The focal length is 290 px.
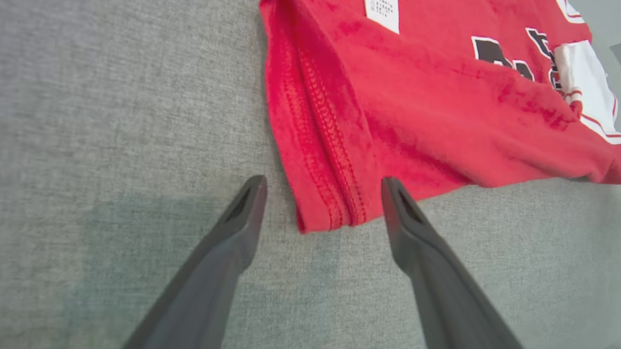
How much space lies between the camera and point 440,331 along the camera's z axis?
0.201ft

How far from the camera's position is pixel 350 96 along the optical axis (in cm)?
12.6

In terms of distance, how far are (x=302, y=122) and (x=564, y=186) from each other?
0.27 m

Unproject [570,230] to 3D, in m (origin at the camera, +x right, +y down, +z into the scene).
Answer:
(0.241, 0.052, 0.254)

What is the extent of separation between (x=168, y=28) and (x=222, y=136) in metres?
0.04

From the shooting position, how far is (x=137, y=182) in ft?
0.33

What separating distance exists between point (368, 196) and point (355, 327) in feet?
0.21

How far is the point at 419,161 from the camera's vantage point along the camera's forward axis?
6.29 inches

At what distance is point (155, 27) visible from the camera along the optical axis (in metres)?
0.10

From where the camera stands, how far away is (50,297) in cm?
8.7

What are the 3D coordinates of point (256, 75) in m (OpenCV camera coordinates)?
(-0.023, -0.042, 0.121)

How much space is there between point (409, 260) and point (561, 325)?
0.28 m

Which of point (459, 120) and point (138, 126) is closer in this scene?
point (138, 126)

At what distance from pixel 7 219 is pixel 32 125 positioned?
0.03m

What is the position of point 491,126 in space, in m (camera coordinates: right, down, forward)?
(0.124, -0.033, 0.192)

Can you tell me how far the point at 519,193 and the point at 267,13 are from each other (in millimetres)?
215

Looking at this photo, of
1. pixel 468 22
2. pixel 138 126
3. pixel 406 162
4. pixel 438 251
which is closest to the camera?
pixel 438 251

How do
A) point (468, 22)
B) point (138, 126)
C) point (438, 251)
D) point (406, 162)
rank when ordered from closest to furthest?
1. point (438, 251)
2. point (138, 126)
3. point (406, 162)
4. point (468, 22)

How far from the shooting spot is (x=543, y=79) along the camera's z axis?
0.23m

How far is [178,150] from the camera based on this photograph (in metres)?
0.11

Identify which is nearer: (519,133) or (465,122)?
(465,122)

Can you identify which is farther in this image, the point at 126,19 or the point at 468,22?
the point at 468,22

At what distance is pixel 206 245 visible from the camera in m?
0.07
